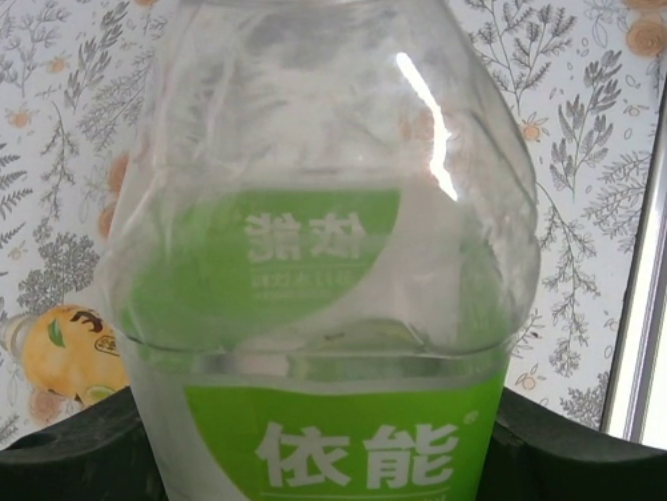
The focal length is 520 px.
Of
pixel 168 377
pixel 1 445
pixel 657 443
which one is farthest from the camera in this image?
pixel 1 445

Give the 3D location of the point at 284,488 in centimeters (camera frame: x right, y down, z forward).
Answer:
(-0.7, 3.4, 7.2)

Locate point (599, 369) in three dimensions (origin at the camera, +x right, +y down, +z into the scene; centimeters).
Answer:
(16.4, 7.4, 32.0)

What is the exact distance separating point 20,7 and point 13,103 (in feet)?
0.338

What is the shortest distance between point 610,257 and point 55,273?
16.02 inches

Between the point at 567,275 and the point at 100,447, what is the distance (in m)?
0.328

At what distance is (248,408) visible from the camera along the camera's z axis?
6.7cm

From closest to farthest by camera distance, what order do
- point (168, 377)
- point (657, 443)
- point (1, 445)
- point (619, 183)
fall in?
point (168, 377) < point (657, 443) < point (619, 183) < point (1, 445)

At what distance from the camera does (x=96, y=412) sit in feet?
0.280

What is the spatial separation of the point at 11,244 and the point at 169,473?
0.425 meters

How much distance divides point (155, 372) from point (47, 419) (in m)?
0.377

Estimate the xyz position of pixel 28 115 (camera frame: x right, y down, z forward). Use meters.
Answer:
(-0.270, -0.120, 0.457)

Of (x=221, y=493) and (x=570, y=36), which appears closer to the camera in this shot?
(x=221, y=493)

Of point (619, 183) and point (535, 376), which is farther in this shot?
point (619, 183)

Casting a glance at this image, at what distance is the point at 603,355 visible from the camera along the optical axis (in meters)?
0.323

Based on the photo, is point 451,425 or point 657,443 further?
point 657,443

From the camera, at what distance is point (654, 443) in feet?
1.001

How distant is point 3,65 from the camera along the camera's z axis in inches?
18.84

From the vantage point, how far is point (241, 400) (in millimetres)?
67

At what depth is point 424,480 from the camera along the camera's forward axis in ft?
0.238

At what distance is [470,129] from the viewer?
1.199ft

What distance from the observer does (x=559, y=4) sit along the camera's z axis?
39.3 centimetres

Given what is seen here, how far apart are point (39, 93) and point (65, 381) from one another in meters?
0.280
